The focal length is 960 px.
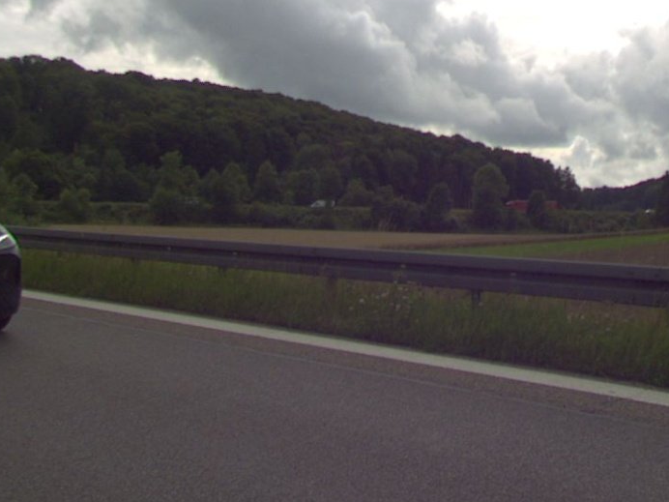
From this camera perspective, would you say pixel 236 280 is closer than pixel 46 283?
Yes

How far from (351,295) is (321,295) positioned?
15.9 inches

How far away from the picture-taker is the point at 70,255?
45.9ft

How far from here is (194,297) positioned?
1090 cm

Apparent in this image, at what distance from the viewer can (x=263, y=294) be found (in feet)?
33.7

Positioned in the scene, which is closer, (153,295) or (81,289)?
(153,295)

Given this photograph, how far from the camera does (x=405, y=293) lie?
9462mm

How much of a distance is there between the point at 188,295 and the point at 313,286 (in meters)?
1.55

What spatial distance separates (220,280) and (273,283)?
0.76m

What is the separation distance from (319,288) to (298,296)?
0.95ft

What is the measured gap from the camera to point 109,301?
472 inches

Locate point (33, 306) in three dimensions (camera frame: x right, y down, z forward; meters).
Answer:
(-3.46, 0.59, 11.93)

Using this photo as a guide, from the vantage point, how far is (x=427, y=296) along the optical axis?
927cm

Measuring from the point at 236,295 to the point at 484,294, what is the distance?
2.96 m

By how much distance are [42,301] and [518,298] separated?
20.7 ft

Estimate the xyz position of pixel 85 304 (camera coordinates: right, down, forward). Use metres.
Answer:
(-2.85, 0.57, 11.83)

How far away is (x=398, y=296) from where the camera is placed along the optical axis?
9.59m

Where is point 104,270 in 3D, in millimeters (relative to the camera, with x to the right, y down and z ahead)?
(-2770, 205, 12386)

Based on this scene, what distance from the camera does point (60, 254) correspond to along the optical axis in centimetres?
1364

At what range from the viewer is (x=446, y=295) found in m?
9.00
